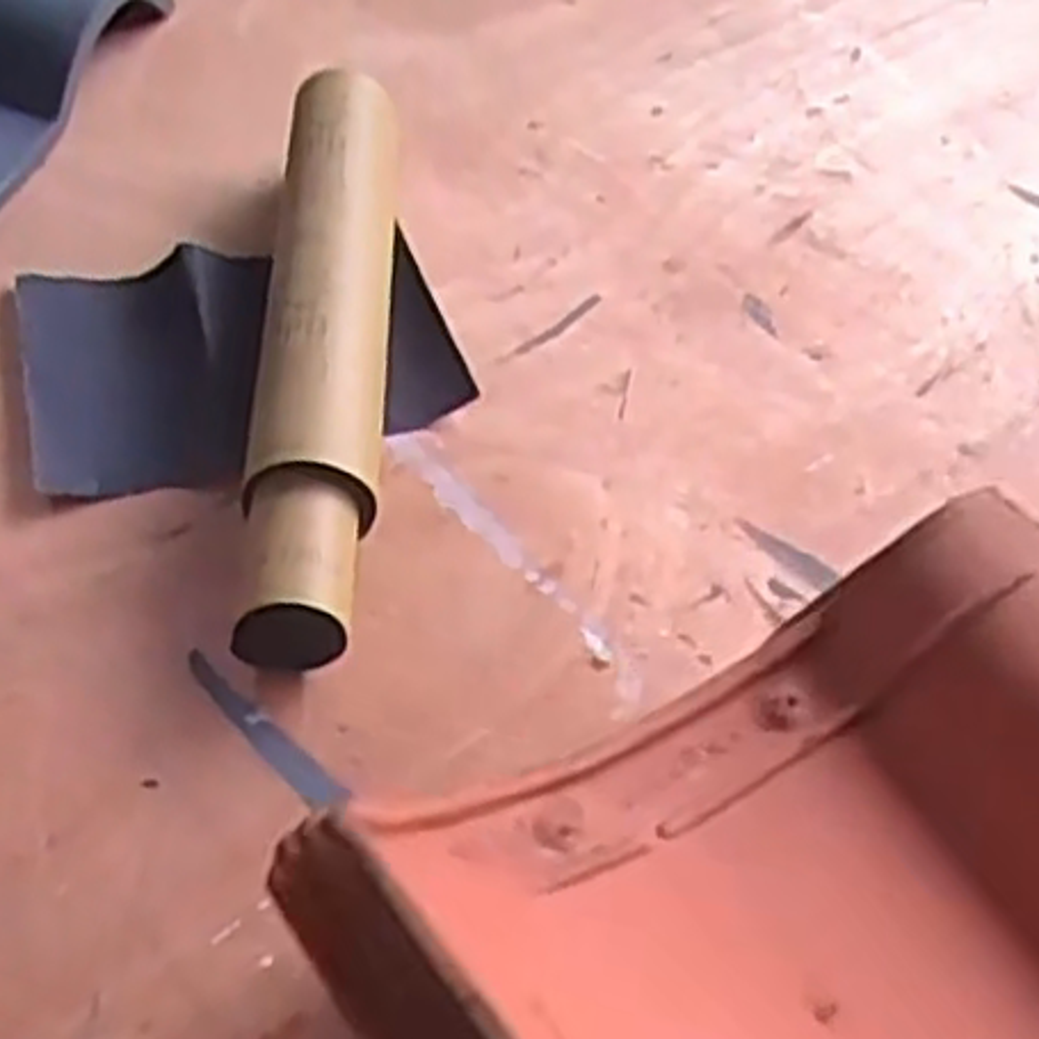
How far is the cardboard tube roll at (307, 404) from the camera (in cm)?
71.8
